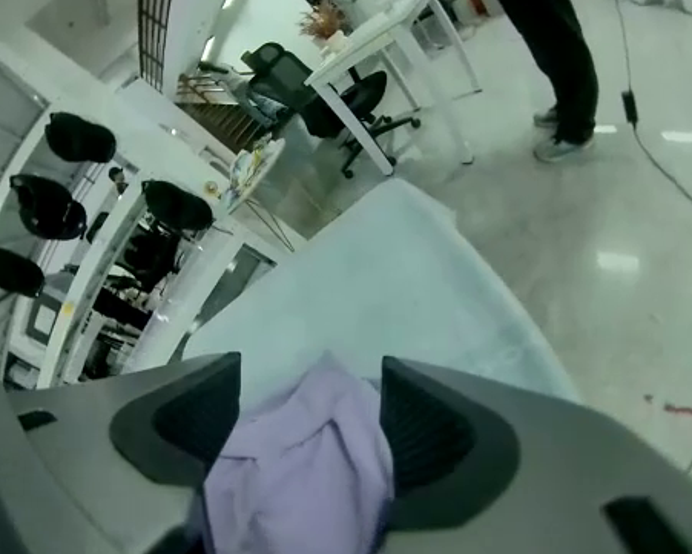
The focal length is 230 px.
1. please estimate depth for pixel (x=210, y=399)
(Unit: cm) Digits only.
6.6
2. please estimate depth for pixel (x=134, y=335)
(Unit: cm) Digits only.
172.2
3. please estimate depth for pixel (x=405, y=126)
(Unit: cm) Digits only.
153.2
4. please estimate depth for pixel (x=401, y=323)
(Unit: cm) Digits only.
22.4
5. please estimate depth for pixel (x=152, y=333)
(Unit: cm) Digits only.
92.8
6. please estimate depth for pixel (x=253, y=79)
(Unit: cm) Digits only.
111.7
